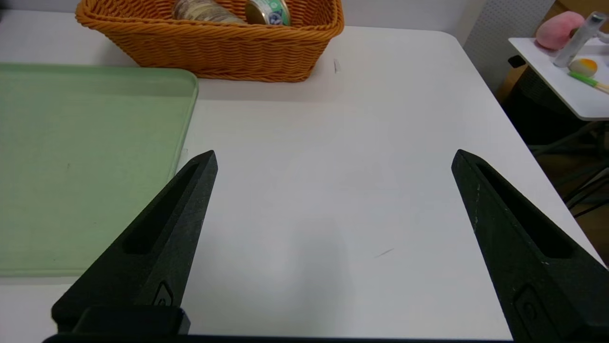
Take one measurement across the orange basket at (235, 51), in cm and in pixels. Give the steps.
Physical size ~ 24.5 cm
Edge pixels: (112, 40), (329, 40)
Size in the image = 329 - 112 = 217 px
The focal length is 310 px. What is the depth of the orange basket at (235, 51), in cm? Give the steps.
Depth = focal length * physical size / size in the image = 310 * 24.5 / 217 = 35.0 cm
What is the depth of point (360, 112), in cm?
39.3
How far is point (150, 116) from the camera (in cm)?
35.6
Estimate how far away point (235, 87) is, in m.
0.406
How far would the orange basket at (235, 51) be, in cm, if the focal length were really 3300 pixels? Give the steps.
Depth = focal length * physical size / size in the image = 3300 * 24.5 / 217 = 372.6 cm
